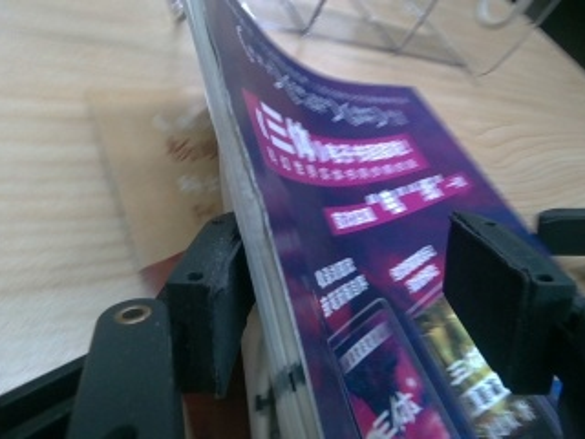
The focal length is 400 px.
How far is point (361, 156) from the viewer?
0.592 feet

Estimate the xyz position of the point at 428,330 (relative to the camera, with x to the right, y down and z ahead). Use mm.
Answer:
(42, 34, 120)

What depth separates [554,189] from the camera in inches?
10.27

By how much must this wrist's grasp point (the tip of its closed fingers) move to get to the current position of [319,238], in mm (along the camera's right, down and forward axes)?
(-5, -2, 12)

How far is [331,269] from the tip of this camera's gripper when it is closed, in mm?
9

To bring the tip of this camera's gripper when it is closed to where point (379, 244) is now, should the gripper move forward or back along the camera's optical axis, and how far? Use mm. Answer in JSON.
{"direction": "forward", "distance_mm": 32}

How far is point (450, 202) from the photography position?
0.618 ft

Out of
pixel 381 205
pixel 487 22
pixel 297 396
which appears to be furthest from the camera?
pixel 487 22

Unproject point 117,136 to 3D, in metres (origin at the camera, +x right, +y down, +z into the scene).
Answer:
(-0.064, -0.031, 0.148)

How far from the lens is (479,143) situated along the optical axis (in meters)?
0.26

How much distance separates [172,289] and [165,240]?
0.212ft

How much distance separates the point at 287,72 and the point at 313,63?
0.05 m

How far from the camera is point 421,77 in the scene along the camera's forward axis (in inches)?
11.00

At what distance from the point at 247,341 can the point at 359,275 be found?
4.9 cm

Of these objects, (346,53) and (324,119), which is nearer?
(324,119)

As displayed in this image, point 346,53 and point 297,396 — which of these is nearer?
point 297,396

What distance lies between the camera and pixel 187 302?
0.07 metres

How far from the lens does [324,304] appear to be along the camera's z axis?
10.3 cm

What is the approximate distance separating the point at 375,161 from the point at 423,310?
0.08 metres

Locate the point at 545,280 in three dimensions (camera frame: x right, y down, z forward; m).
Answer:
(0.044, 0.011, 0.067)

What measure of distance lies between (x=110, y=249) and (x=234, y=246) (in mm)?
60

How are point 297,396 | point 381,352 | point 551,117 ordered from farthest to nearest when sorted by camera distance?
point 551,117, point 381,352, point 297,396

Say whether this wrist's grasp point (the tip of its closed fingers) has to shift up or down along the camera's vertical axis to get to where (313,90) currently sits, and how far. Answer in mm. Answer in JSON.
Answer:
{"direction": "up", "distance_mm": 72}

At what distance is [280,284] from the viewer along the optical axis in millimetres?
78

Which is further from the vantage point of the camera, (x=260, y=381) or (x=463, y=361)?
(x=463, y=361)

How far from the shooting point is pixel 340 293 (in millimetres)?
112
